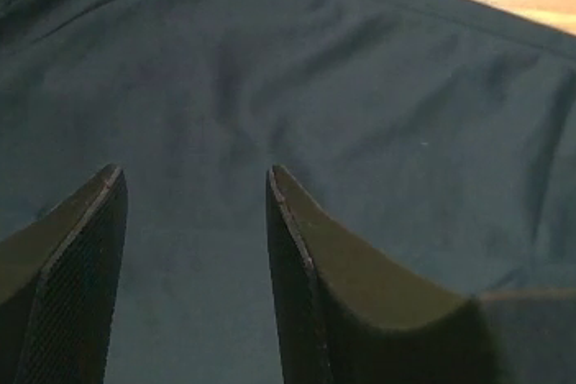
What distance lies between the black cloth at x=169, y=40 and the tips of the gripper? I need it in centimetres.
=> 8.4
